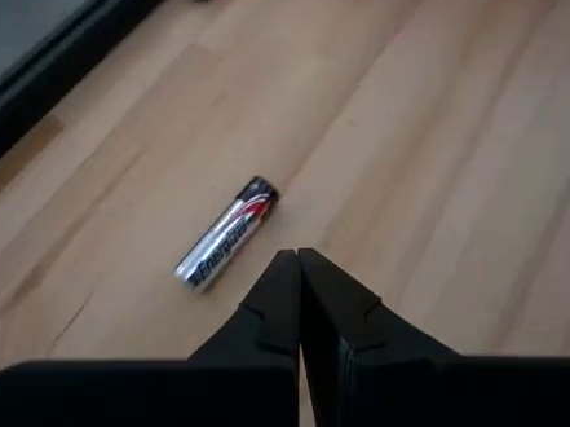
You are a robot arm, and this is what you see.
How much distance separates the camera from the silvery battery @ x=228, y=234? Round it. 16 centimeters.
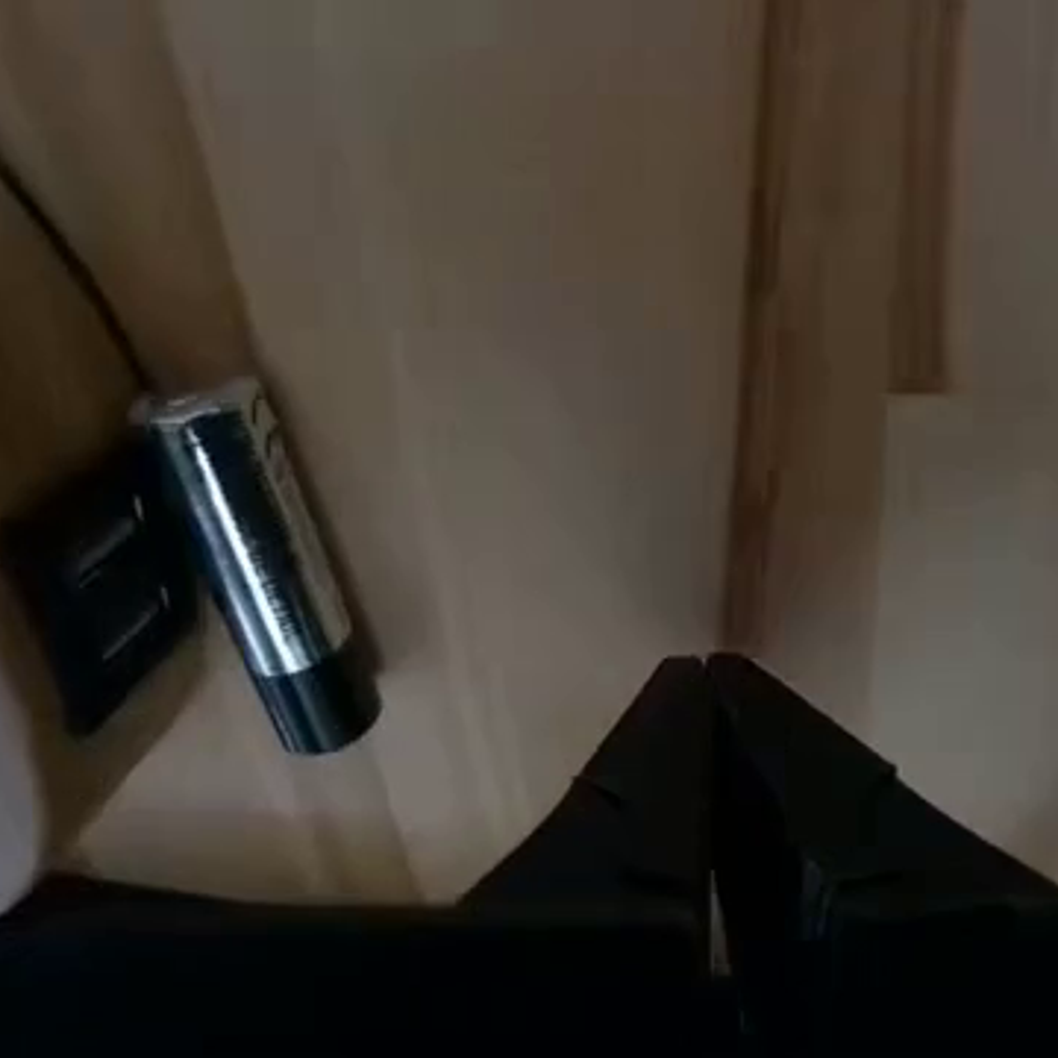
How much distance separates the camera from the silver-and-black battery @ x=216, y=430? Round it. 10 centimeters.
